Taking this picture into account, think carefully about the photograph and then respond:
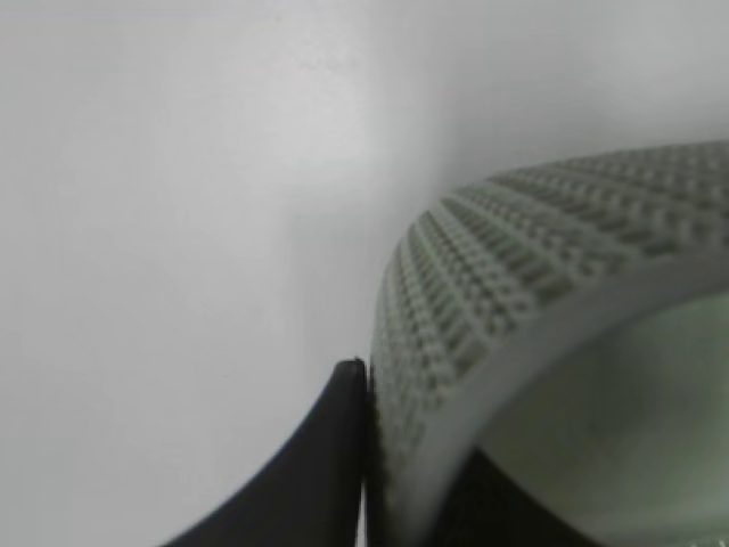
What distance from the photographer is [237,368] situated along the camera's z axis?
244mm

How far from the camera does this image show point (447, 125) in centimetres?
20.6

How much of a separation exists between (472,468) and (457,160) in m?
0.148

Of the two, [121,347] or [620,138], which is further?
[121,347]

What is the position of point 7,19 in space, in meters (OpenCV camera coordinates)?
(-0.141, -0.093, 0.220)

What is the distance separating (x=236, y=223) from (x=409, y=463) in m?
0.165

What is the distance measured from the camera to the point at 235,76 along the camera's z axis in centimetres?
21.4

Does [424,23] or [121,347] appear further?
[121,347]

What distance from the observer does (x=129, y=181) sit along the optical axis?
0.754ft

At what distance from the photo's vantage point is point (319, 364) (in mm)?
238

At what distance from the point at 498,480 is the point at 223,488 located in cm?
21.7

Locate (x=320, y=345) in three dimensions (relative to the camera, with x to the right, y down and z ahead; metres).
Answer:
(-0.020, 0.037, 0.236)

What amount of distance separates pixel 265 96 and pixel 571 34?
0.365 feet

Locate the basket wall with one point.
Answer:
(513, 252)

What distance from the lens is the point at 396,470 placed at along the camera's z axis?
80 mm

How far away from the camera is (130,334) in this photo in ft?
0.811

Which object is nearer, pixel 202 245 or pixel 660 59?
pixel 660 59

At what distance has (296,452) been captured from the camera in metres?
0.082
